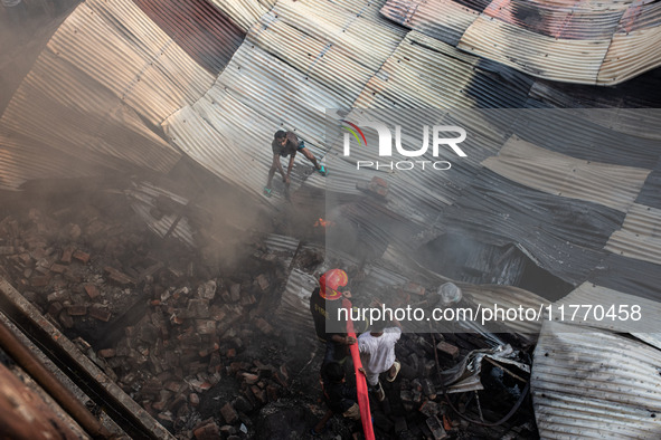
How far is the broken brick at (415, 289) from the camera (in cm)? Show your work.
Endpoints: (403, 285), (425, 291)
Real size ≈ 34.6 cm
Apparent size = √((425 - 403)² + (291 - 285)²) = 23 px
Focal length ≈ 430 px
Distance = focal length × real size / apparent size = 430 × 34.6 / 23 = 646.9 cm
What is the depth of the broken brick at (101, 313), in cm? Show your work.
Endpoints: (88, 310), (111, 316)
Real size ≈ 34.6 cm
Apparent size = √((111 - 88)² + (316 - 310)²) = 24 px
Distance = focal length × real size / apparent size = 430 × 34.6 / 24 = 619.9 cm
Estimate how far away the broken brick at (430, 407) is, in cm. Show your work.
Endpoints: (419, 408), (439, 408)
Real size ≈ 25.7 cm
Apparent size = 439 - 419 = 20 px
Distance = focal length × real size / apparent size = 430 × 25.7 / 20 = 552.5 cm
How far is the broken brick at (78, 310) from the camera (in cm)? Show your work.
Endpoints: (66, 310), (87, 310)
Real size ≈ 29.8 cm
Apparent size = 87 - 66 = 21 px
Distance = focal length × real size / apparent size = 430 × 29.8 / 21 = 610.2 cm
